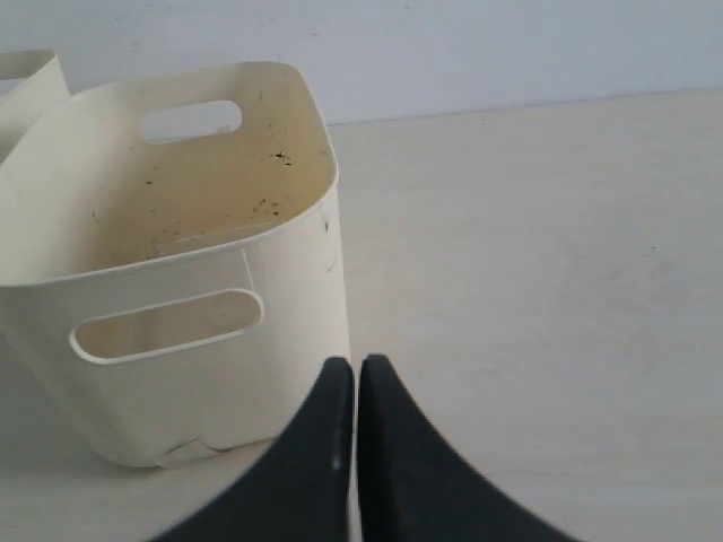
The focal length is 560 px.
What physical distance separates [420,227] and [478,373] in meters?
0.167

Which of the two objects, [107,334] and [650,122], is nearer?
[107,334]

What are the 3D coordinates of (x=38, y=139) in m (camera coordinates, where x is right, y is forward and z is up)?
(-0.209, 0.366, 0.070)

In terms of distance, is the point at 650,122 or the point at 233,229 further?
the point at 650,122

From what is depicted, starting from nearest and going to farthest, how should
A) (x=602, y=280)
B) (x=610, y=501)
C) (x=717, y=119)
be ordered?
(x=610, y=501), (x=602, y=280), (x=717, y=119)

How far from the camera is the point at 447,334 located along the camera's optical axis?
1.211ft

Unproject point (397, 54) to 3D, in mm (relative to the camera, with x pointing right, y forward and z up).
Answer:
(42, 623, 215)

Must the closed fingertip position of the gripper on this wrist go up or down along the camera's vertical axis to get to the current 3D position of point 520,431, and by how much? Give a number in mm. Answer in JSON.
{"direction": "down", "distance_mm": 68}

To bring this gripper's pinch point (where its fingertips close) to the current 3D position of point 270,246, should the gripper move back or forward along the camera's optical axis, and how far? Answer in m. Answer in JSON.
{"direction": "forward", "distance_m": 0.105}

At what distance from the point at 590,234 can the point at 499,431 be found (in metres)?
0.206

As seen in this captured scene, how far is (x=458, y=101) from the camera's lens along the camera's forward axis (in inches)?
25.78

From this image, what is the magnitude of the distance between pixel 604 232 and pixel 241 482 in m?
0.427

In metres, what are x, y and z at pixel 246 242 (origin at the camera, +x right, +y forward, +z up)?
(-0.044, 0.218, 0.002)

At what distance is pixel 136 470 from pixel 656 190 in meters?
0.451

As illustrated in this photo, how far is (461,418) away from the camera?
31.6 cm

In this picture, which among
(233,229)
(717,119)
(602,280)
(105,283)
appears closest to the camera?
(105,283)

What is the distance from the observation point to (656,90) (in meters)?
0.645

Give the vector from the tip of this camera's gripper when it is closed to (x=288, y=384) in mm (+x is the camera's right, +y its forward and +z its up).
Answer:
(-35, 161, -37)

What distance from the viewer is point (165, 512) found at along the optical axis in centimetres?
28.9

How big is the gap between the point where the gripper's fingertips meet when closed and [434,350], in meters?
0.246

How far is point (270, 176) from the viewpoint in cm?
44.6

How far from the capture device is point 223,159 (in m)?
0.439

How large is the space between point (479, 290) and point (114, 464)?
257 millimetres

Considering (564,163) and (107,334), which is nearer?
(107,334)

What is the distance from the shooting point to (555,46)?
24.23 inches

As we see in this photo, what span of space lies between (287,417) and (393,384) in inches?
8.35

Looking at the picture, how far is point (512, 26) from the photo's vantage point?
0.602 m
